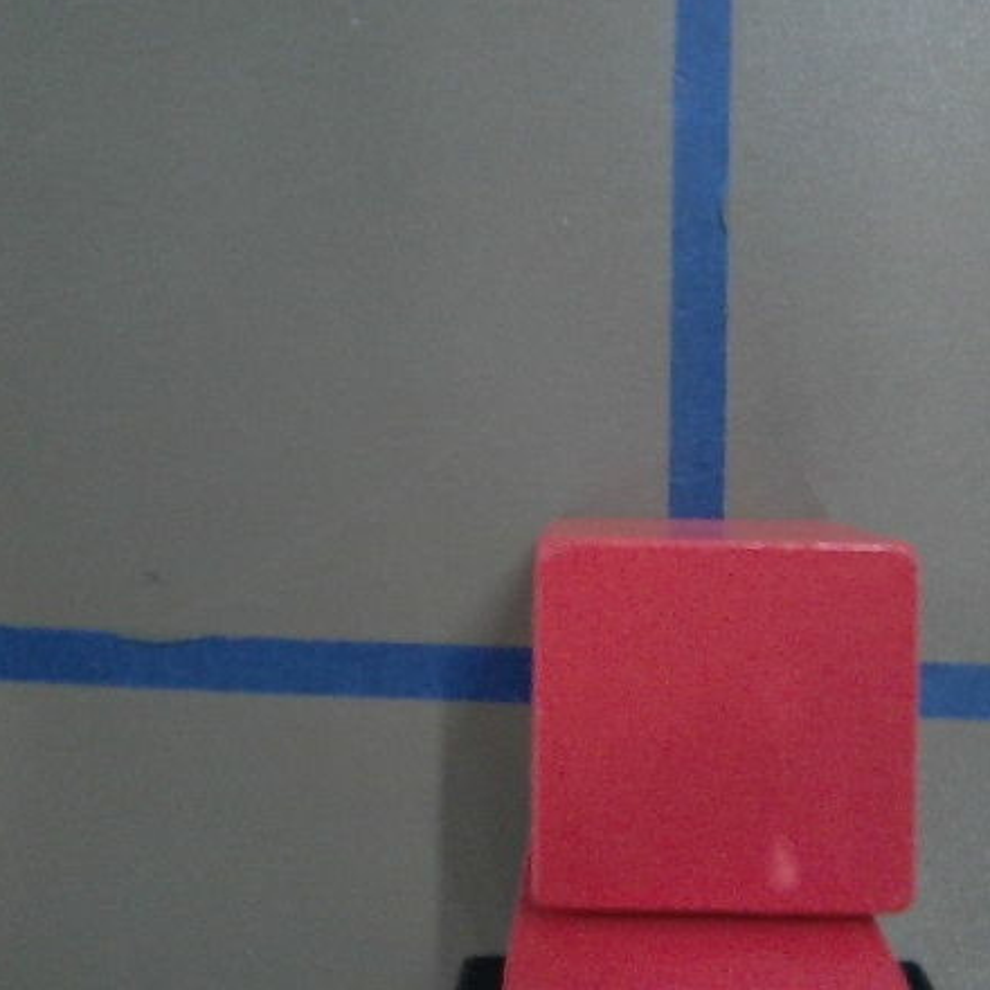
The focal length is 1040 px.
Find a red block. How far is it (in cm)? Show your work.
Position in the image: (694, 952)
Edges: (511, 946), (887, 946)
Span in the image = 887 − 511 = 376 px
Real span ≈ 5.1 cm
Distance from the camera = focal length × real span / span in the image = 1040 × 5.1 / 376 = 14.1 cm
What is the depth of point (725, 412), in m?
0.187
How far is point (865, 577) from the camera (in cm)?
13.9
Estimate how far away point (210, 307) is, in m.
0.187
